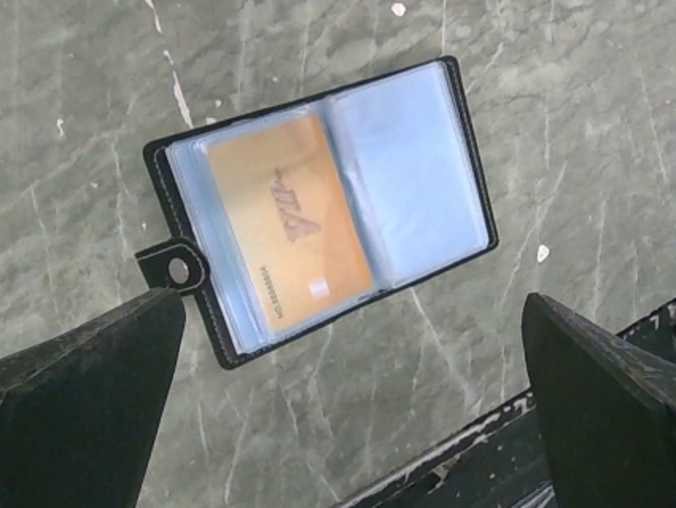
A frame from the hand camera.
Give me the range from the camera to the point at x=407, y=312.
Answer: 32.2 centimeters.
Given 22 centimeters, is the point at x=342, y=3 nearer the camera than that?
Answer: Nope.
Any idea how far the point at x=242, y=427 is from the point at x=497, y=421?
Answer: 14.9 centimeters.
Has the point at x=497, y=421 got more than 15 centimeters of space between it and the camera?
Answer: Yep.
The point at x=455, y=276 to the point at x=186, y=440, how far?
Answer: 15.6 centimeters.
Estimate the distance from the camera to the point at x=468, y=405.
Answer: 34.4 centimeters.
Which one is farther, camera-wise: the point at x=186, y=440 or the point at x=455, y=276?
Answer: The point at x=455, y=276.
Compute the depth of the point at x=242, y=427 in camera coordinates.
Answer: 29.0 centimeters.
